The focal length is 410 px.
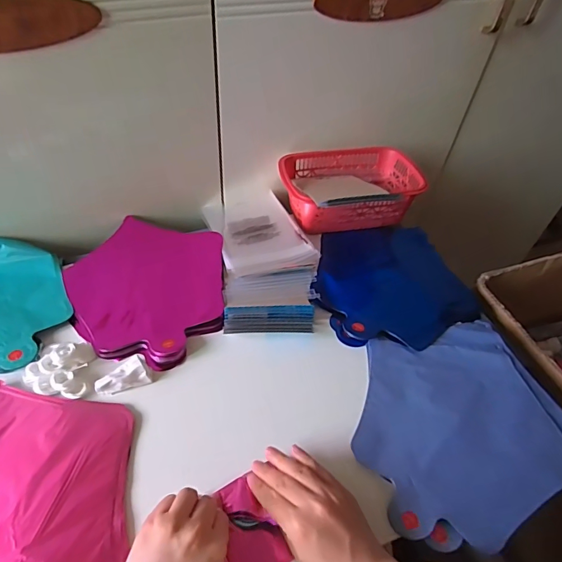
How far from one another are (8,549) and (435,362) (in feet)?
1.608

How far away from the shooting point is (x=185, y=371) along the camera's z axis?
481 millimetres

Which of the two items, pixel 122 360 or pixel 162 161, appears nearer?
pixel 122 360

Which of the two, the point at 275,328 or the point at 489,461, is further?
the point at 275,328

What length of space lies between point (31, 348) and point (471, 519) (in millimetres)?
514

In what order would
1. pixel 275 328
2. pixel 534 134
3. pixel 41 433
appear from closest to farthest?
pixel 41 433
pixel 275 328
pixel 534 134

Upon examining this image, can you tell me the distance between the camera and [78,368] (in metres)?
0.460

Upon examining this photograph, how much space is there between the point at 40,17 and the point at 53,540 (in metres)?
0.522

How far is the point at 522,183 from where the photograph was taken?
122.4cm

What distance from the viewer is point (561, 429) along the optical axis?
1.538 feet

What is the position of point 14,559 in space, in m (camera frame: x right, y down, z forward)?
(-0.231, 0.242, 0.321)

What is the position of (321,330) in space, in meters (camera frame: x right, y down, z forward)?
(0.053, 0.069, 0.543)

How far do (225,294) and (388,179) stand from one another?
15.25 inches

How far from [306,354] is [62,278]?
1.156 feet

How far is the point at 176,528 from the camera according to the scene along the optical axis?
30.0 cm

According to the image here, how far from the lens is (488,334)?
22.05 inches

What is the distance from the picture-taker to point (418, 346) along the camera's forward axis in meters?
0.526

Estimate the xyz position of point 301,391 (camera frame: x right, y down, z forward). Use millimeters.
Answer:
(24, 136, 486)

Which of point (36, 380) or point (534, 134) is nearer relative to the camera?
point (36, 380)

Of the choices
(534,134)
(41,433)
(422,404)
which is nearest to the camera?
(41,433)

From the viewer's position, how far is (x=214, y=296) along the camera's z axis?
1.803 feet

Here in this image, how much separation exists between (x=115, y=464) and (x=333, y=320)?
1.037 ft

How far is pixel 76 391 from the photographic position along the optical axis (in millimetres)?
440
